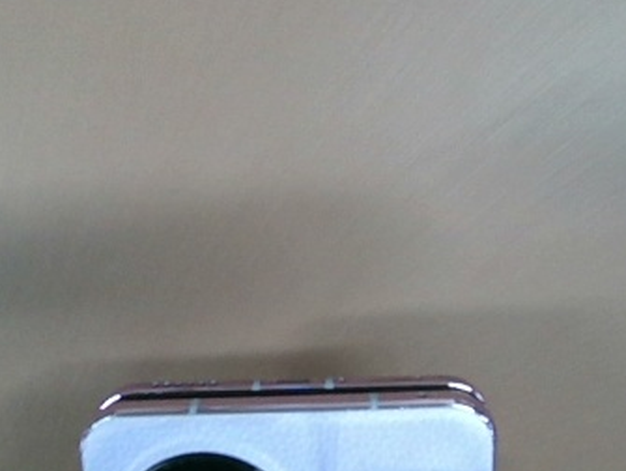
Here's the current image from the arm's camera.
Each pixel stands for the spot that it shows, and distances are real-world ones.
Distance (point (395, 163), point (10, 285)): 4.4 in
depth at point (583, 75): 7.7 in
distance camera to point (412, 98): 7.8 in
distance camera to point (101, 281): 8.0 in
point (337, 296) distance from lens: 7.9 in
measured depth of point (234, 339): 8.0 in
